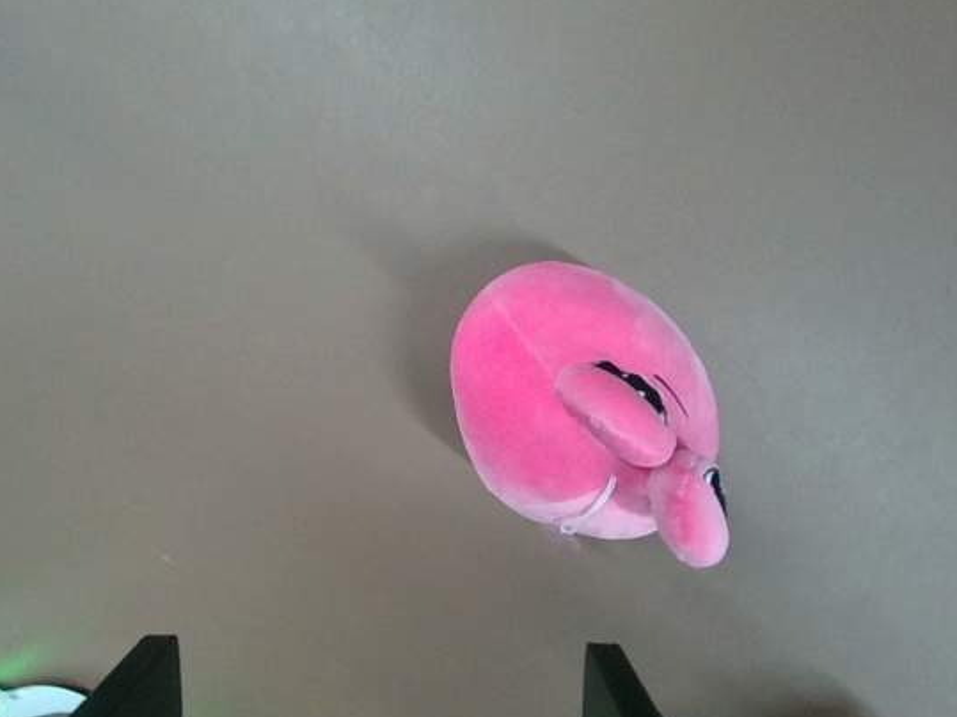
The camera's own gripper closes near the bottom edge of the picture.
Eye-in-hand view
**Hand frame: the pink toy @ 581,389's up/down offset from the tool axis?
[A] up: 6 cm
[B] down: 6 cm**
[A] up: 6 cm

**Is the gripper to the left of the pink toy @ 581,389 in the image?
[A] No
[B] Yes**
[B] Yes

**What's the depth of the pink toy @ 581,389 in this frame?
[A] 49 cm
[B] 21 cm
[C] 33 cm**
[C] 33 cm

